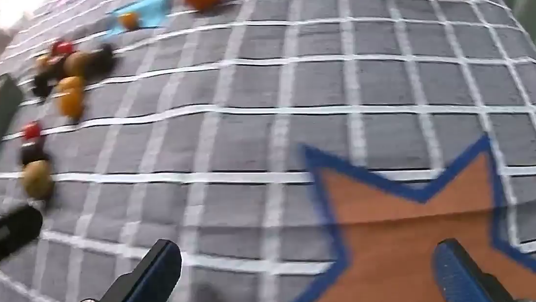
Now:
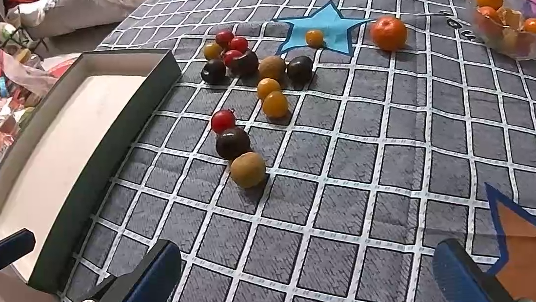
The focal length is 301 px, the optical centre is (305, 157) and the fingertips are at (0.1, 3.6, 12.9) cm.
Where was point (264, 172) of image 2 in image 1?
[48, 180]
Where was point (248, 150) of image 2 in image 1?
[38, 159]
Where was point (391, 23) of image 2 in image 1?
out of view
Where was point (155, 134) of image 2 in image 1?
out of view
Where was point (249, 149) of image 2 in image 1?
[41, 157]
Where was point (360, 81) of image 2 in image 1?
[162, 52]
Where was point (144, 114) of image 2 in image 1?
out of view
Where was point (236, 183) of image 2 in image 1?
[32, 196]
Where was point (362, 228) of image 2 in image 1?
[123, 234]
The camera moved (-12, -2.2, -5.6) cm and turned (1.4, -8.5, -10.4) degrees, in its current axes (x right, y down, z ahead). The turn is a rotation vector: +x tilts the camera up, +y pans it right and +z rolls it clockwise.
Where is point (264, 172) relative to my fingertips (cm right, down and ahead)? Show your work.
Match in image 1: (48, 180)
Lens distortion: too large to triangulate
Depth by eye ≈ 22.5 cm
Right of the camera = (x - centre x) * depth / focal length = (264 - 305) * 22.5 / 301 = -3.1 cm
Down from the camera = (y - centre y) * depth / focal length = (172 - 157) * 22.5 / 301 = 1.1 cm
Offset = (right, down, depth) - fingertips = (-3.1, 1.1, 22.5) - (0.1, 3.6, 12.9) = (-3.2, -2.5, 9.6) cm
Between the fingers? no
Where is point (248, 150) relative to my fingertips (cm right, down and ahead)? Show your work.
Match in image 1: (38, 159)
Lens distortion: too large to triangulate
Depth by eye ≈ 24.2 cm
Right of the camera = (x - centre x) * depth / focal length = (248 - 305) * 24.2 / 301 = -4.6 cm
Down from the camera = (y - centre y) * depth / focal length = (150 - 157) * 24.2 / 301 = -0.6 cm
Offset = (right, down, depth) - fingertips = (-4.6, -0.6, 24.2) - (0.1, 3.6, 12.9) = (-4.7, -4.2, 11.3) cm
Between the fingers? no
